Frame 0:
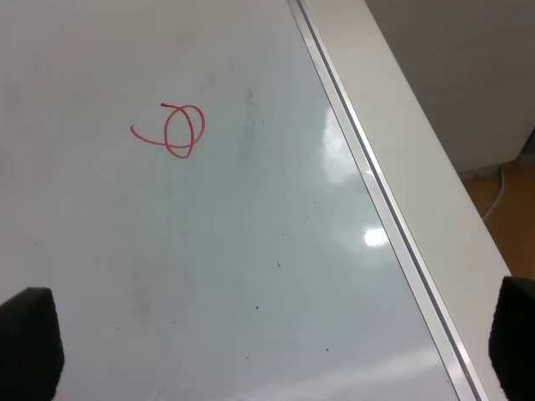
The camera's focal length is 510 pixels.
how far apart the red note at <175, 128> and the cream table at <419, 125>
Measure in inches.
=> roughly 8.9in
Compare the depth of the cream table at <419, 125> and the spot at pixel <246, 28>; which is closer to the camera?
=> That's the cream table at <419, 125>.
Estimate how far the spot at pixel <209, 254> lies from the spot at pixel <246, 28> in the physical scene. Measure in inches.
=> The distance is about 11.2in.
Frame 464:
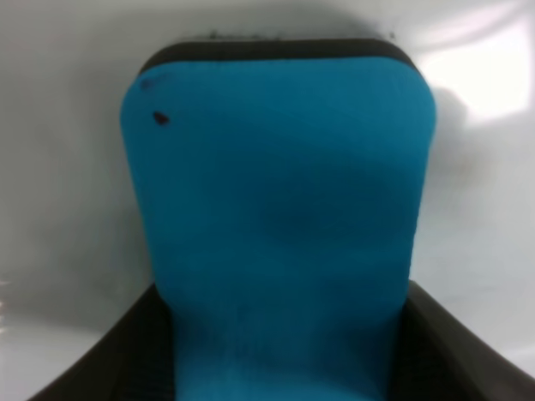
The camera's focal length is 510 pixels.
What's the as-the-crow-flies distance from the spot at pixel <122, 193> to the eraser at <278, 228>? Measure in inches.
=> Somewhere around 1.4in.
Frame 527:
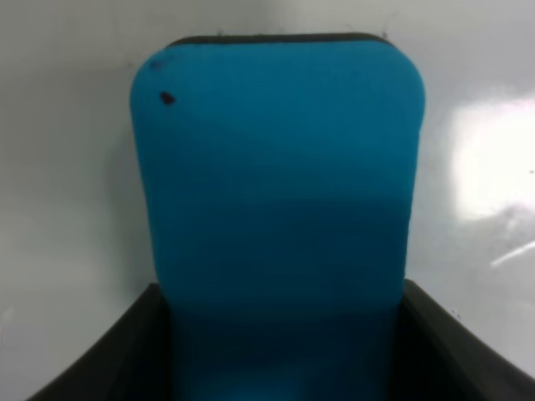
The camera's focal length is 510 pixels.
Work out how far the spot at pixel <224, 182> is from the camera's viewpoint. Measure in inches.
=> Estimated at 4.1in.
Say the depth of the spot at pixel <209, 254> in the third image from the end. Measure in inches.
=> Estimated at 15.8in.
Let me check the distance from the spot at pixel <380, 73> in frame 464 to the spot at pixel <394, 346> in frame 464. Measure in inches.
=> I get 2.6in.
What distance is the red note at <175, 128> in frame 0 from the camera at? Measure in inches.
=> Close to 18.9in.
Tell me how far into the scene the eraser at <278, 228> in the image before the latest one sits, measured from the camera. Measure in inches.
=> Somewhere near 4.2in.
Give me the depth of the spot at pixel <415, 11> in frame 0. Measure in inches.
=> Depth: 31.4in.
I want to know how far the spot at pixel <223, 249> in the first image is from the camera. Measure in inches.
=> About 15.9in from the camera.
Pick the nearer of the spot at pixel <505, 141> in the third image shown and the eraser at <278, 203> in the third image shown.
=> The eraser at <278, 203> in the third image shown, it seems.
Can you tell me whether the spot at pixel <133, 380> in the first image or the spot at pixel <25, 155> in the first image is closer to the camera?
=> Pretty sure it's the spot at pixel <133, 380> in the first image.
